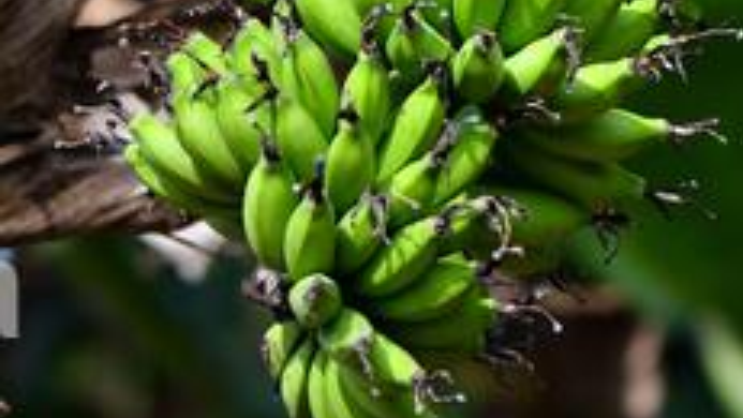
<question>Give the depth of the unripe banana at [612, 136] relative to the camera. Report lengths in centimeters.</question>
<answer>Roughly 216.8 cm from the viewpoint.</answer>
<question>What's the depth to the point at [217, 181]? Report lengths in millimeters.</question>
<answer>About 2201 mm from the camera.</answer>
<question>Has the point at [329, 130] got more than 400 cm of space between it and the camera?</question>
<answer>No</answer>
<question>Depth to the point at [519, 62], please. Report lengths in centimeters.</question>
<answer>I'd say 212.4 cm.</answer>
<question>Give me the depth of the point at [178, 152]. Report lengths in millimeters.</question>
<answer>Its depth is about 2217 mm.</answer>
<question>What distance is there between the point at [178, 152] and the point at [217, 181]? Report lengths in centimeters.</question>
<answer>approx 3.2 cm</answer>
